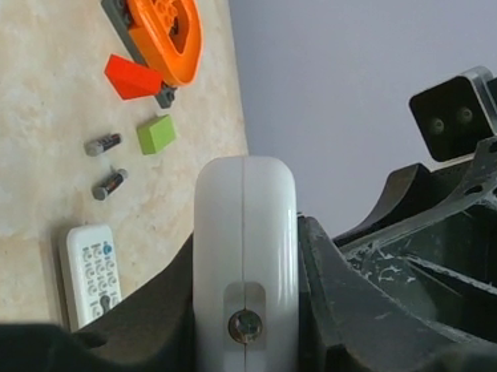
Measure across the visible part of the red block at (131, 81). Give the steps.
Real size ≈ 5.0 cm
Opposite edges: (105, 71), (159, 92)
Apparent size = √((159 − 105)² + (92 − 71)²) = 58 px
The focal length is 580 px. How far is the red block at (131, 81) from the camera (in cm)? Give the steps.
Distance from the camera = focal length × real size ÷ apparent size = 580 × 5.0 ÷ 58 = 50.0 cm
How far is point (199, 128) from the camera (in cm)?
67.0
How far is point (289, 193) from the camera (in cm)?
9.3
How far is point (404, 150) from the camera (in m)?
0.83
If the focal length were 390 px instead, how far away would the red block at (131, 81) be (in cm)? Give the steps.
Distance from the camera = focal length × real size ÷ apparent size = 390 × 5.0 ÷ 58 = 33.6 cm
